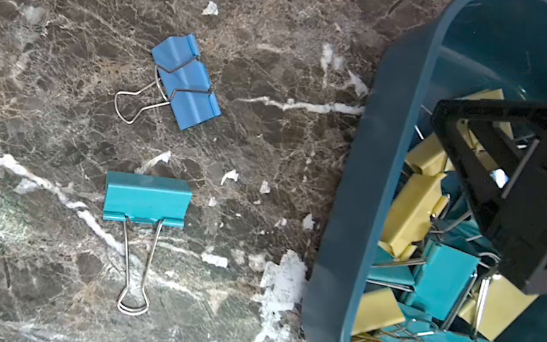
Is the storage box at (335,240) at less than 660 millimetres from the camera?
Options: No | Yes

Yes

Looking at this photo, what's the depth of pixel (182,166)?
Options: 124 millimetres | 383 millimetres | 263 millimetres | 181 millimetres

263 millimetres

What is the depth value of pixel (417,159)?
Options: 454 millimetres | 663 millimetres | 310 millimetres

310 millimetres

